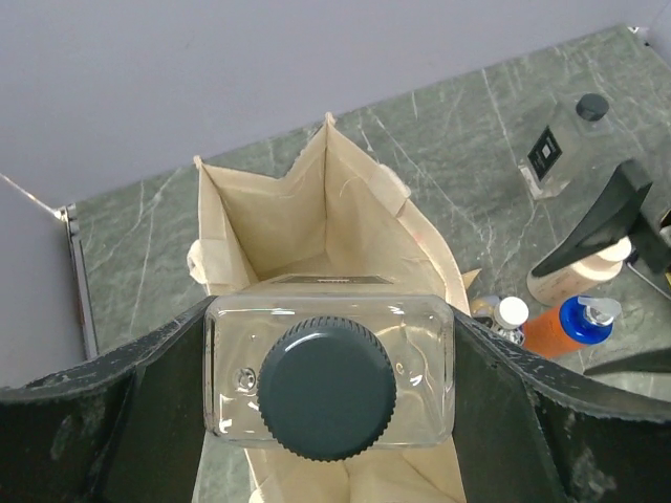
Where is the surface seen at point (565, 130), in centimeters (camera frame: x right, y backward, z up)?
(31.3, -55.1, 16.8)

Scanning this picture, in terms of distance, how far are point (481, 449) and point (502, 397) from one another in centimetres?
2.0

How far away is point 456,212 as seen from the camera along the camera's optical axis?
0.662 meters

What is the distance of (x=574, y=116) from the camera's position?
0.532 m

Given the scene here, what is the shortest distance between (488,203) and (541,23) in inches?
14.27

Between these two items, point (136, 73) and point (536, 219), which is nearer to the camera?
point (136, 73)

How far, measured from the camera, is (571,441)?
0.060 m

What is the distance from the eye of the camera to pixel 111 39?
18.74 inches

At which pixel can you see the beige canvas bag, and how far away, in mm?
(272, 232), 453 mm

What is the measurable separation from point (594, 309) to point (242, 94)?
548mm

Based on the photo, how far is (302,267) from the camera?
582 millimetres

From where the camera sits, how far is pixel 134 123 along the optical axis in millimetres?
596

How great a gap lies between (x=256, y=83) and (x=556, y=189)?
49.3 centimetres

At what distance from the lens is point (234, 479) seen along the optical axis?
52.0 cm

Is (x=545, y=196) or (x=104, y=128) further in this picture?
(x=545, y=196)

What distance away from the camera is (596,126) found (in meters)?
0.523

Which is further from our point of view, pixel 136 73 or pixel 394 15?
pixel 394 15

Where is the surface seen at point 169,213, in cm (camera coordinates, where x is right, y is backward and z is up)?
(-27.1, -67.2, 6.8)

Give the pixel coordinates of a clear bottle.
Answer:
(330,377)
